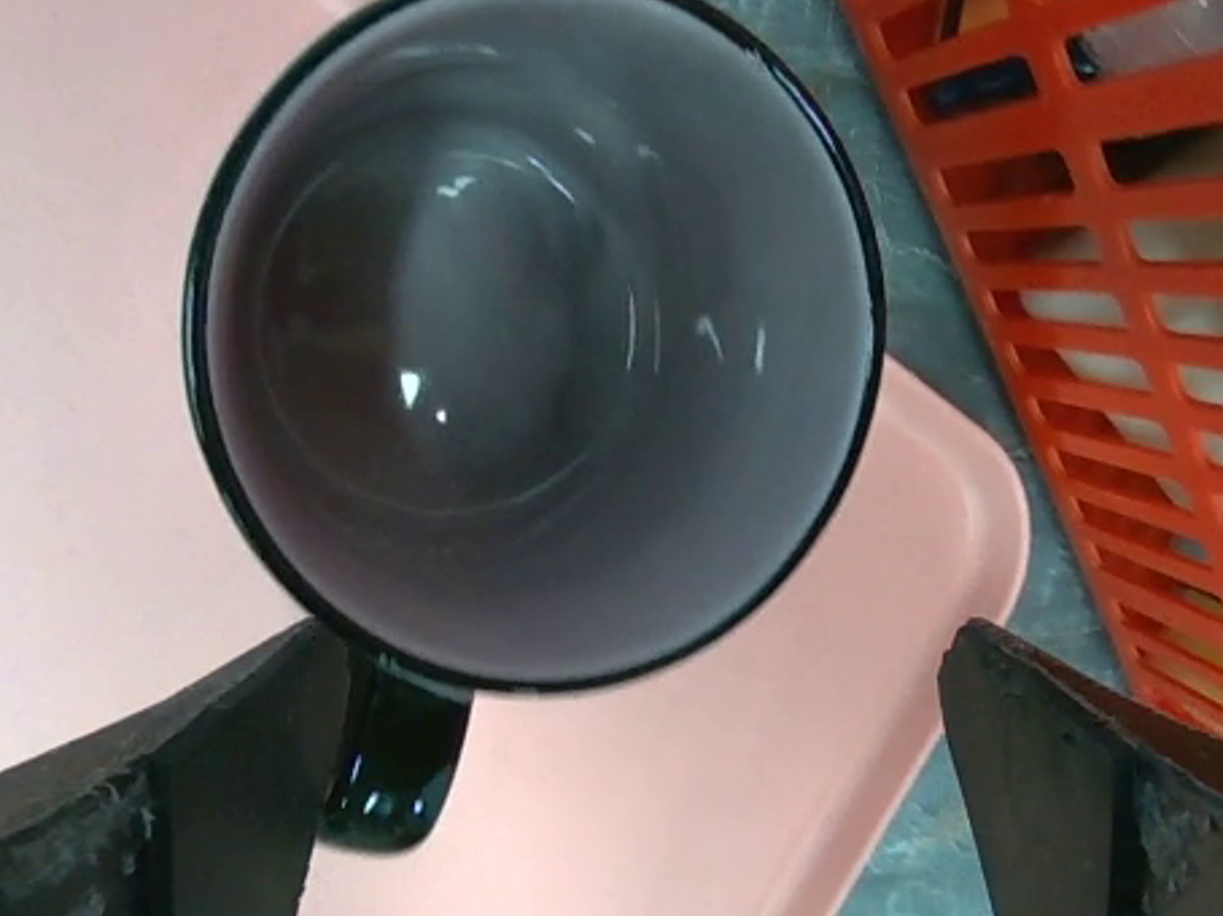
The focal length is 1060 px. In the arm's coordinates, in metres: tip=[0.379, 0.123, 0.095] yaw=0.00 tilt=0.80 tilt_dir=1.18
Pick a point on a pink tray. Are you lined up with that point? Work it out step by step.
Pink tray: pixel (33, 47)
Where the gripper would land if it went straight down: (640, 645)
Offset right in the picture: about -0.078 m
Offset up in the picture: about 0.092 m
Picture right, in the arm's axes = (cos(yaw), sin(yaw)) = (cos(0.00), sin(0.00)) = (1.000, 0.000)
Picture up, in the arm's axes = (-sin(yaw), cos(yaw)) = (0.000, 1.000)
Move = offset right * picture right + offset up * picture up = -0.078 * (1.000, 0.000) + 0.092 * (0.000, 1.000) = (-0.078, 0.092) m
Goal = tip + move = (0.379, 0.123) + (-0.078, 0.092) = (0.301, 0.215) m
Length of the move = sqrt((-0.078)^2 + 0.092^2) = 0.121 m
Lined up (within 0.02 m)? 0.121 >= 0.02, so no
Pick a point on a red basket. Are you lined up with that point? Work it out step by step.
Red basket: pixel (1202, 106)
Where the gripper would land if it went straight down: (640, 645)
Offset right in the picture: about 0.082 m
Offset up in the picture: about 0.076 m
Picture right, in the arm's axes = (cos(yaw), sin(yaw)) = (cos(0.00), sin(0.00)) = (1.000, 0.000)
Picture up, in the arm's axes = (-sin(yaw), cos(yaw)) = (0.000, 1.000)
Move = offset right * picture right + offset up * picture up = 0.082 * (1.000, 0.000) + 0.076 * (0.000, 1.000) = (0.082, 0.076) m
Goal = tip + move = (0.379, 0.123) + (0.082, 0.076) = (0.461, 0.199) m
Length of the move = sqrt(0.082^2 + 0.076^2) = 0.112 m
Lined up (within 0.02 m)? 0.112 >= 0.02, so no
